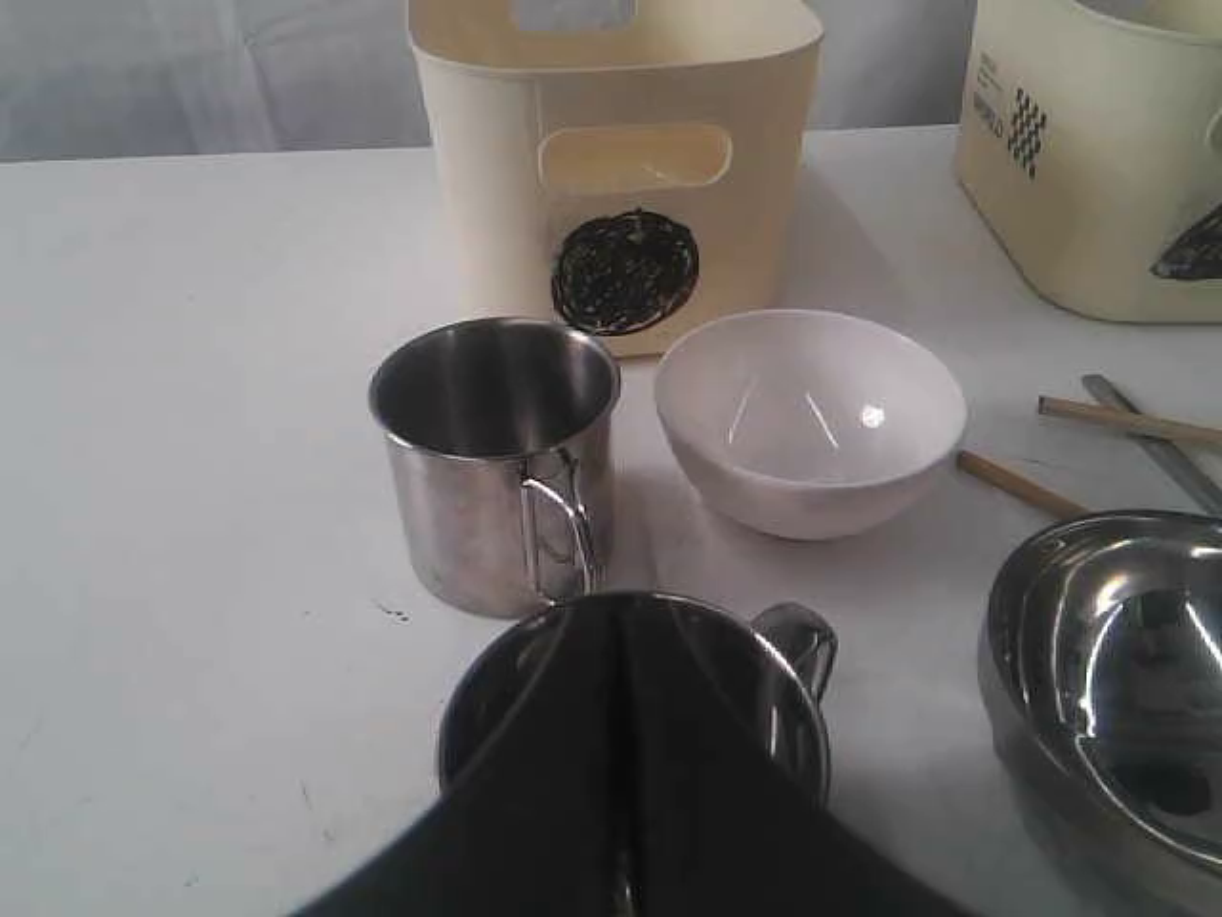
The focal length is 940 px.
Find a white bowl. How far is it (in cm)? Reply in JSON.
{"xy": [812, 425], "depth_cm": 40.4}
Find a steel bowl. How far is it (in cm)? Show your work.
Location: (1100, 644)
Edge pixels: (1100, 514), (1100, 862)
Size in the image = 862 - 514 = 348 px
Actual size ≈ 9.3 cm
Distance from the camera = focal length × actual size / size in the image = 940 × 9.3 / 348 = 25.1 cm
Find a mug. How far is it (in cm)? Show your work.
Location: (493, 409)
Edge pixels: (494, 319), (494, 616)
Size in the image = 616 - 319 = 297 px
Actual size ≈ 10.5 cm
Distance from the camera = focal length × actual size / size in the image = 940 × 10.5 / 297 = 33.2 cm
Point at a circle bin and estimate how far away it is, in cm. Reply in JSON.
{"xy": [617, 163], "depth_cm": 61.7}
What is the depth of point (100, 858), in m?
0.256
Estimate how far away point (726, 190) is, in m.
0.400
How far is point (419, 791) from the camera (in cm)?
27.2
